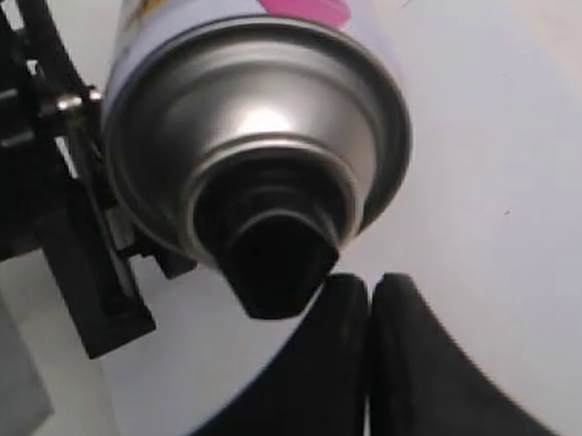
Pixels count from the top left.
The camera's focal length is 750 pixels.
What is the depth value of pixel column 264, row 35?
About 0.135 m.

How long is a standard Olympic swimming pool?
An Olympic swimming pool is 50 metres long.

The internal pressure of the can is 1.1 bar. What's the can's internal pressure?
1.1 bar

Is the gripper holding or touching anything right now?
It's hard to be sure, but the dark fingertips at the bottom don't appear to be gripping anything.

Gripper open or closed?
It looks closed or nearly closed, since the two dark fingertips are right next to each other.

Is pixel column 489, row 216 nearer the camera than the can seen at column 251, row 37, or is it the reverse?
The can seen at column 251, row 37.

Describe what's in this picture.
A close-up of a metal can with a black nozzle-like piece at its end, next to some black hardware, with dark gripper fingertips at the bottom and a pale surface behind.

